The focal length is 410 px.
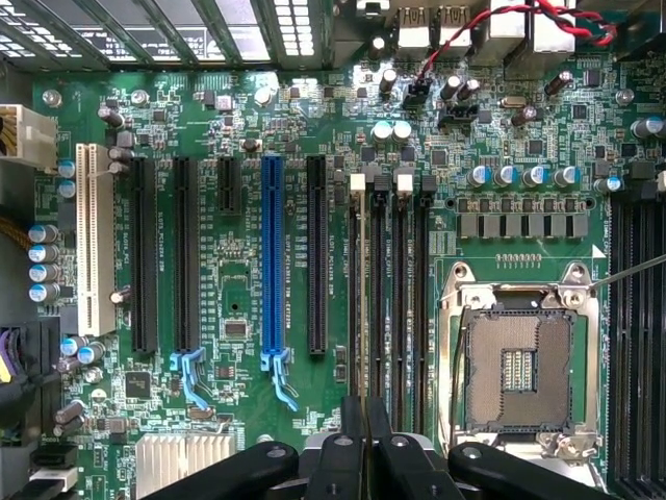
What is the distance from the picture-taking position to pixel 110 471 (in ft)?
0.652

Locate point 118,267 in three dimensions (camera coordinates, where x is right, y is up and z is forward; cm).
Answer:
(-10.3, -0.6, 19.6)

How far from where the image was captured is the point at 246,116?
0.641ft

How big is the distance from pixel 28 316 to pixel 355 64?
19.7cm

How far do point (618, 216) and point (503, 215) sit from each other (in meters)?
0.055

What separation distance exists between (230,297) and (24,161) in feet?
0.357

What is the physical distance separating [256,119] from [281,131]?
0.013 metres

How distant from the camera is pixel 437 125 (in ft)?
0.640

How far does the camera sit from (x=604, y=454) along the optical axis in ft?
0.646

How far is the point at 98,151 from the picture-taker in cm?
18.2

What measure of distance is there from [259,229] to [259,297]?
32 millimetres

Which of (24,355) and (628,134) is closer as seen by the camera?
(24,355)

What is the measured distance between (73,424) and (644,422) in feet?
0.900

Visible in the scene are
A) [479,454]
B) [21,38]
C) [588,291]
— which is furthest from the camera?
[588,291]

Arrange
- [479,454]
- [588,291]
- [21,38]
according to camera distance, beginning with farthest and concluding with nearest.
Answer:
[588,291], [21,38], [479,454]

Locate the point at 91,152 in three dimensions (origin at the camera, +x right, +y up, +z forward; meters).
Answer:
(-0.107, 0.045, 0.181)

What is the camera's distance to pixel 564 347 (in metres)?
0.195

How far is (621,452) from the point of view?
195 mm

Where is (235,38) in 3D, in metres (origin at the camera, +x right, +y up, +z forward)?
(-0.046, 0.104, 0.196)

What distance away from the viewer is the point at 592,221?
195 mm

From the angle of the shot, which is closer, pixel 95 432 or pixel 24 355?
pixel 24 355

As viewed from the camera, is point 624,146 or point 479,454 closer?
point 479,454

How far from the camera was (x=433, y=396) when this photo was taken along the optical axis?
0.196 metres
